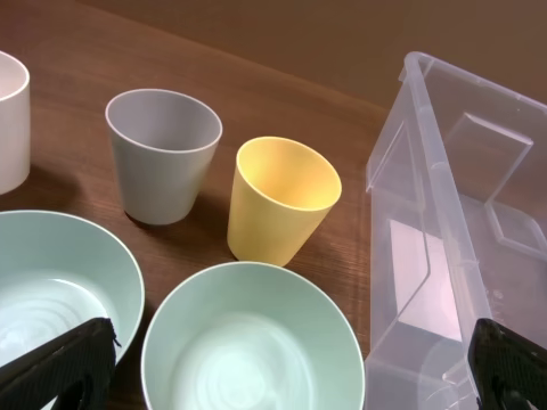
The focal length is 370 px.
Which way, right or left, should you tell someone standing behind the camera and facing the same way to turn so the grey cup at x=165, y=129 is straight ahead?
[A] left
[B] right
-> [A]
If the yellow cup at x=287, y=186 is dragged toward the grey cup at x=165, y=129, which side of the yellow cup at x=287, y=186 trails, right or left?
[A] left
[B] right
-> [B]
